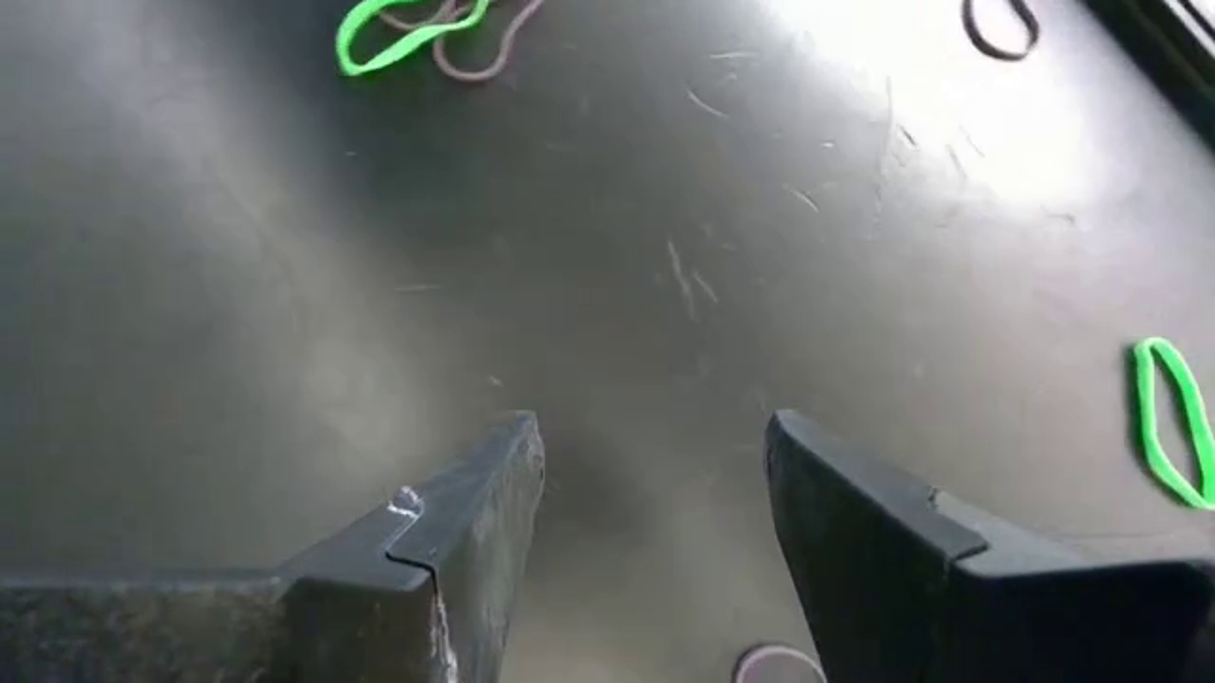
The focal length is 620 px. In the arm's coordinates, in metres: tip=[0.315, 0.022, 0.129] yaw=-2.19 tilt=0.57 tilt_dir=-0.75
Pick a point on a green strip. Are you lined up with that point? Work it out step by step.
Green strip: at (1153, 348)
Spot straight below the gripper: (604, 458)
Offset right in the image: about 0.261 m
Offset up in the image: about 0.051 m
Image right, in the arm's axes = (cos(yaw), sin(yaw)) = (cos(-2.19), sin(-2.19)) = (-0.580, -0.814)
Image up, in the arm's axes = (-sin(yaw), cos(yaw)) = (0.814, -0.580)
Move = offset right * image right + offset up * image up = 0.261 * (-0.580, -0.814) + 0.051 * (0.814, -0.580) = (-0.110, -0.242) m
Target = tip + move = (0.315, 0.022) + (-0.110, -0.242) = (0.205, -0.220) m
Distance to move = sqrt((-0.110)^2 + (-0.242)^2) = 0.266 m
Lined up (within 0.02 m)? 0.266 >= 0.02, so no
